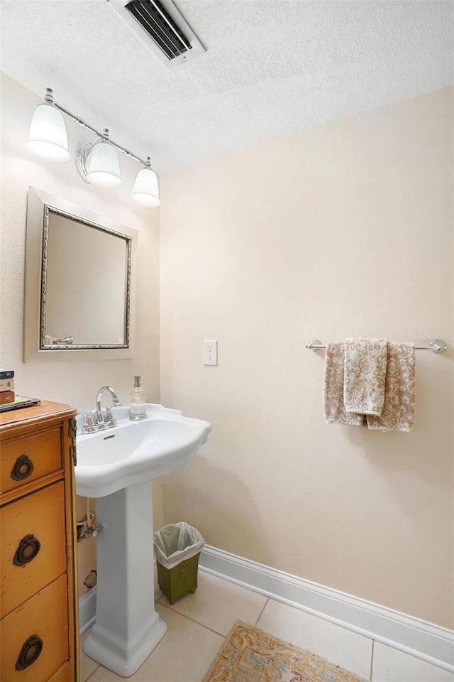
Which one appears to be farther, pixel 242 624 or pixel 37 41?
pixel 242 624

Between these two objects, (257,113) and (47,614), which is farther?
(257,113)

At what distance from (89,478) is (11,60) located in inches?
53.6

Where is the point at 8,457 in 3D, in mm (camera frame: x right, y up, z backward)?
(-464, -248, -664)

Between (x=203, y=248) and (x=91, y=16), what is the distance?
90 cm

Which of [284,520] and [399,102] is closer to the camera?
[399,102]

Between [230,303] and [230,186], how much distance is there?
0.58 m

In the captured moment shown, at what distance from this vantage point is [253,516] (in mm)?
1526

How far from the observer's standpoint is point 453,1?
87 cm

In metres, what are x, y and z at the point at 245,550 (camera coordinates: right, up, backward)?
(0.09, -1.04, -1.55)

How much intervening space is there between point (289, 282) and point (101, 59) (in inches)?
41.4

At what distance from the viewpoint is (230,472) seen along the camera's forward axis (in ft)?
5.18

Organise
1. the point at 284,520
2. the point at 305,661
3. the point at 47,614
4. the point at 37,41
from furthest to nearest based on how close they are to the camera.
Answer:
the point at 284,520
the point at 305,661
the point at 37,41
the point at 47,614

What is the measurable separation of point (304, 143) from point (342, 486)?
152 centimetres

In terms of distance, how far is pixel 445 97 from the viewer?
3.81 ft

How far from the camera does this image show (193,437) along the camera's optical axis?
1179 millimetres

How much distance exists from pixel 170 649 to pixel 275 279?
1.56 metres

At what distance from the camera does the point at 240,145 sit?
4.96ft

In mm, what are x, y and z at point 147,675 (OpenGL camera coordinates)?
(-280, -1181, -1104)

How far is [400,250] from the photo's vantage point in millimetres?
1227

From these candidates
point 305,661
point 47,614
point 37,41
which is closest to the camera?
point 47,614

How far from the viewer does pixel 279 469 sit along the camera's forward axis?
1.46 metres

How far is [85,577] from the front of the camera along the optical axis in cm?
134
